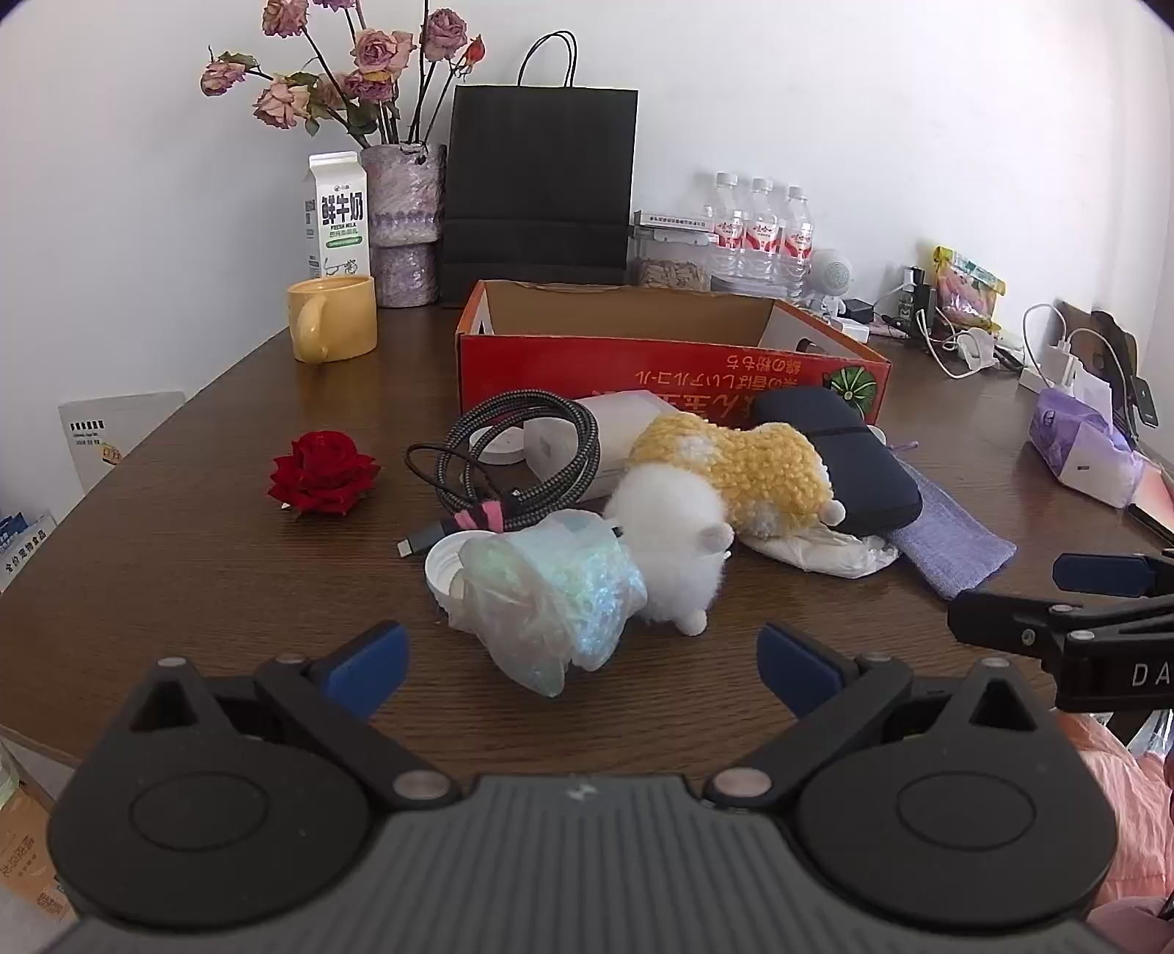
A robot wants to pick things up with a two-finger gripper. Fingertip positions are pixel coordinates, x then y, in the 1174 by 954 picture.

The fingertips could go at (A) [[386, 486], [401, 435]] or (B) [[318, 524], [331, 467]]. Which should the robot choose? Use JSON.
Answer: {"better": "B", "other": "slips"}

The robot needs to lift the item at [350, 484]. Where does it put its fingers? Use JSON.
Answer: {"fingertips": [[255, 491], [393, 494]]}

